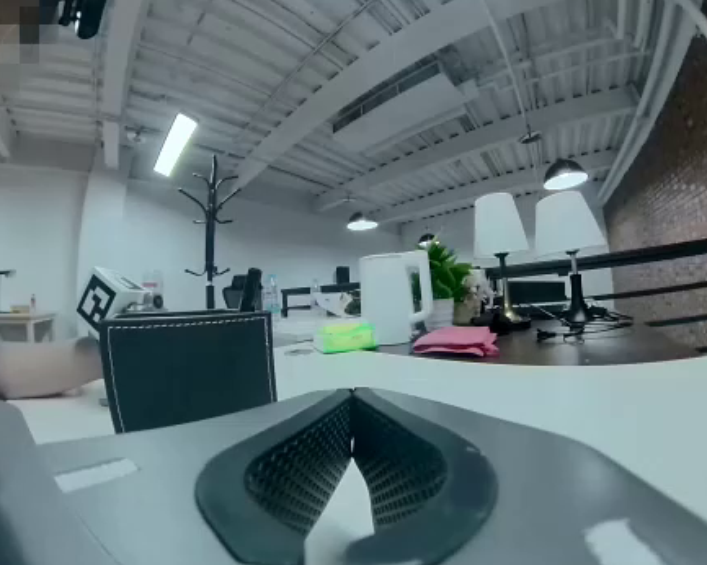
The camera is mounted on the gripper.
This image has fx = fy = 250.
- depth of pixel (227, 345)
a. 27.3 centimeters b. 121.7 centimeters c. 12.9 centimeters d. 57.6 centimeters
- c. 12.9 centimeters
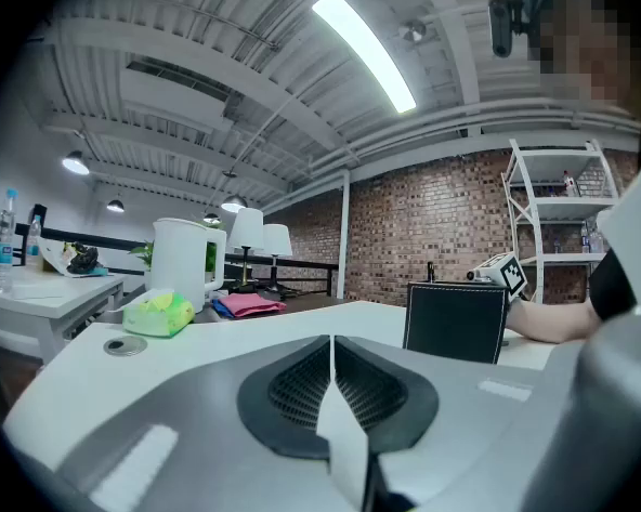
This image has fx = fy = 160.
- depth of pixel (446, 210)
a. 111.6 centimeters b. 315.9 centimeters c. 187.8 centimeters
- c. 187.8 centimeters
